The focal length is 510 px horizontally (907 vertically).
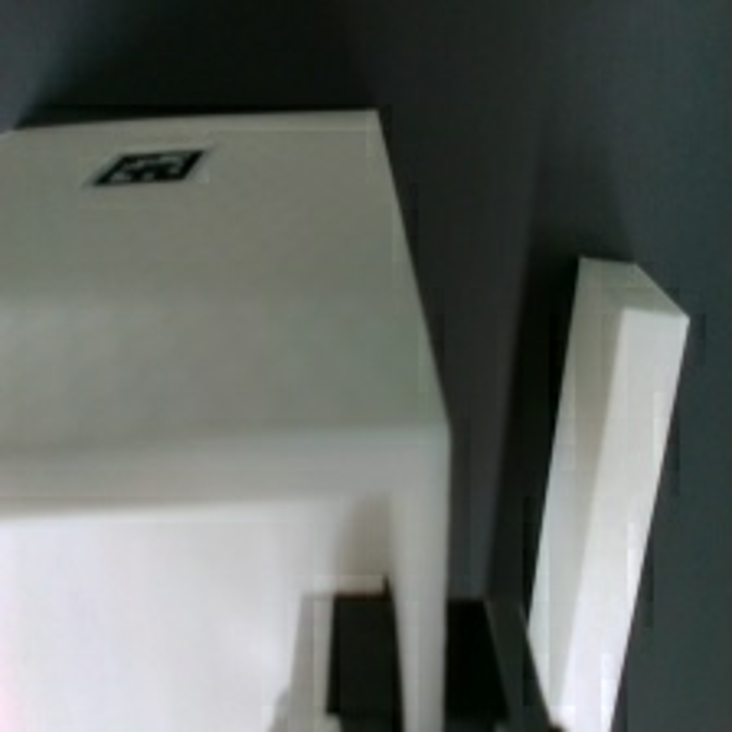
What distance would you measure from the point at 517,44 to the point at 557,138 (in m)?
0.022

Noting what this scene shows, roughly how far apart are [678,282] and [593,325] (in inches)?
1.58

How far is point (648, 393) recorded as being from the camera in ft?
0.514

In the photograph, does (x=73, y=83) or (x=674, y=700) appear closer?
(x=73, y=83)

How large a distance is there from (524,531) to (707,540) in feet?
0.247

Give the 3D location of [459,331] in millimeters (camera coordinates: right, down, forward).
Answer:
(31, -6, 182)

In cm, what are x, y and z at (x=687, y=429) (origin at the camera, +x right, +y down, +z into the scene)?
(12.0, 1.5, 19.6)

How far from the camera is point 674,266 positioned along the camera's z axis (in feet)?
0.595

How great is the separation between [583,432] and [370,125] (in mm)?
90

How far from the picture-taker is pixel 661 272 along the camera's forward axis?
7.14 inches

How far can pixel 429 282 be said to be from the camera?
0.583ft

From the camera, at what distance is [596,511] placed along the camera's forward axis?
0.542 feet

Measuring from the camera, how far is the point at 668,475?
20.0cm

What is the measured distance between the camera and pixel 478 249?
176 mm

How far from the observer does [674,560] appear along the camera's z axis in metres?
0.209

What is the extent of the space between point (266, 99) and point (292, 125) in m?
0.013

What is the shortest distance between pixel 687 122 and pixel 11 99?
21.5cm

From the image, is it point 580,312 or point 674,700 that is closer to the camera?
point 580,312

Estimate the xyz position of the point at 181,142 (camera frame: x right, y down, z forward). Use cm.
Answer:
(-5.2, -3.4, 14.3)

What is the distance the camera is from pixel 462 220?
17.4 centimetres

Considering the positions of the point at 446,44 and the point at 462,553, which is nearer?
the point at 446,44
